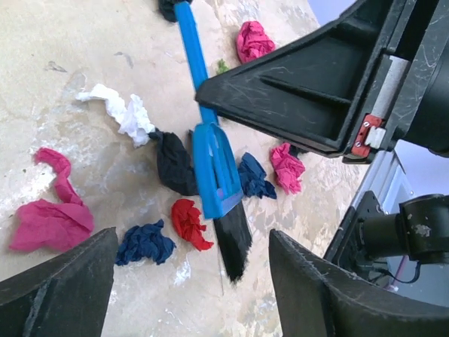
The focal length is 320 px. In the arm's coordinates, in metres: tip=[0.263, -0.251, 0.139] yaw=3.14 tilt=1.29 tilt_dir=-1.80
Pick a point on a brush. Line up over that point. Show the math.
Brush: pixel (218, 161)
Spot straight below the gripper: (92, 264)
Gap right in the picture ≈ 0.010 m
Gap up in the picture ≈ 0.038 m
Picture right, in the arm's axes = (cos(yaw), sin(yaw)) = (cos(3.14), sin(3.14)) = (-1.000, 0.002)
Picture up, in the arm's axes = (-sin(yaw), cos(yaw)) = (-0.002, -1.000)
Move = gap right · picture right + gap up · picture up = 0.010 · (-1.000, 0.002) + 0.038 · (-0.002, -1.000) = (-0.010, -0.038) m
New position = tip + move = (0.263, -0.251) + (-0.010, -0.038) = (0.253, -0.289) m
Length of the move = √((-0.010)² + (-0.038)²) = 0.039 m
Already lined up (within 0.02 m)? 0.039 ≥ 0.02, so no
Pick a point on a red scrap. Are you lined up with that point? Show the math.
Red scrap: pixel (190, 223)
Spot straight below the gripper: (92, 264)
Gap right in the picture ≈ 0.080 m
Gap up in the picture ≈ 0.042 m
Picture right, in the arm's axes = (cos(yaw), sin(yaw)) = (cos(3.14), sin(3.14)) = (-1.000, 0.002)
Picture up, in the arm's axes = (-sin(yaw), cos(yaw)) = (-0.002, -1.000)
Move = gap right · picture right + gap up · picture up = 0.080 · (-1.000, 0.002) + 0.042 · (-0.002, -1.000) = (-0.080, -0.042) m
New position = tip + move = (0.263, -0.251) + (-0.080, -0.042) = (0.183, -0.293) m
Length of the move = √((-0.080)² + (-0.042)²) = 0.090 m
Lined up (within 0.02 m)? 0.090 ≥ 0.02, so no
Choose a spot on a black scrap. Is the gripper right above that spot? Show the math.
Black scrap: pixel (174, 161)
Spot straight below the gripper: (92, 264)
Gap right in the picture ≈ 0.057 m
Gap up in the picture ≈ 0.095 m
Picture right, in the arm's axes = (cos(yaw), sin(yaw)) = (cos(3.14), sin(3.14)) = (-1.000, 0.002)
Picture up, in the arm's axes = (-sin(yaw), cos(yaw)) = (-0.002, -1.000)
Move = gap right · picture right + gap up · picture up = 0.057 · (-1.000, 0.002) + 0.095 · (-0.002, -1.000) = (-0.057, -0.095) m
New position = tip + move = (0.263, -0.251) + (-0.057, -0.095) = (0.206, -0.346) m
Length of the move = √((-0.057)² + (-0.095)²) = 0.111 m
Lined up (within 0.02 m)? 0.111 ≥ 0.02, so no
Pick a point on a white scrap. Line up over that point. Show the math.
White scrap: pixel (120, 109)
Spot straight below the gripper: (92, 264)
Gap right in the picture ≈ 0.003 m
Gap up in the picture ≈ 0.132 m
Picture right, in the arm's axes = (cos(yaw), sin(yaw)) = (cos(3.14), sin(3.14)) = (-1.000, 0.002)
Picture up, in the arm's axes = (-sin(yaw), cos(yaw)) = (-0.002, -1.000)
Move = gap right · picture right + gap up · picture up = 0.003 · (-1.000, 0.002) + 0.132 · (-0.002, -1.000) = (-0.003, -0.132) m
New position = tip + move = (0.263, -0.251) + (-0.003, -0.132) = (0.260, -0.383) m
Length of the move = √((-0.003)² + (-0.132)²) = 0.132 m
Already lined up (within 0.02 m)? 0.132 ≥ 0.02, so no
